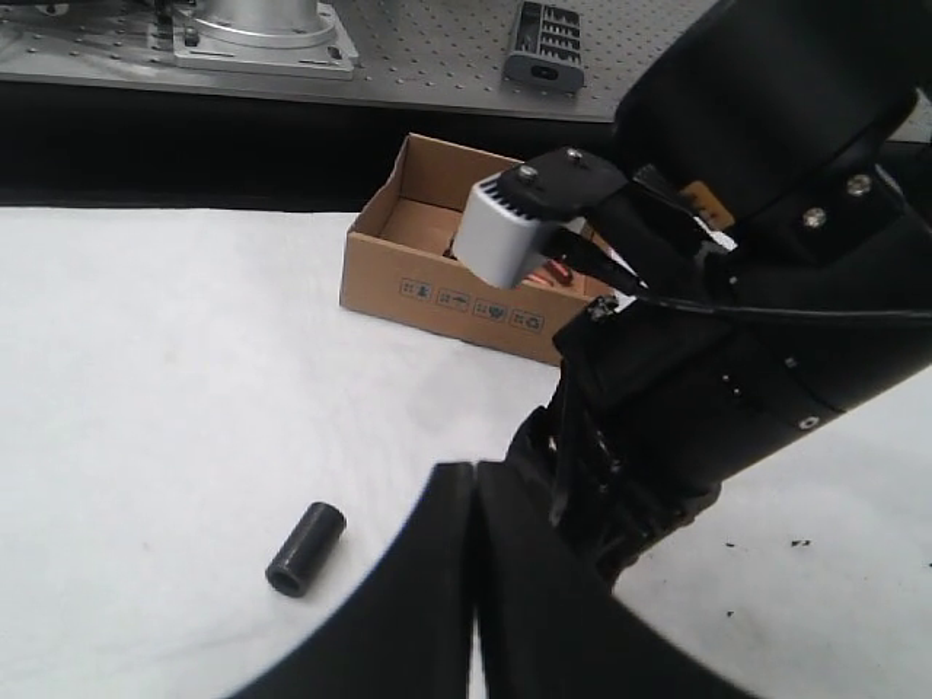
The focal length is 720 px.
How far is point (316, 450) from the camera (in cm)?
33.0
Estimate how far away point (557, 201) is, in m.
0.20
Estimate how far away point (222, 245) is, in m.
0.44
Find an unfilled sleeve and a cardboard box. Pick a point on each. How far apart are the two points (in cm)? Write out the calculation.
Unfilled sleeve: at (303, 546), depth ≈ 27.3 cm
Cardboard box: at (437, 297), depth ≈ 39.7 cm
Offset across the image ≈ 10.8 cm
Depth offset = 39.7 - 27.3 = 12.4 cm
Straight-line distance = √(offset across the image² + depth offset²) = √(10.8² + 12.4²) = 16.4 cm
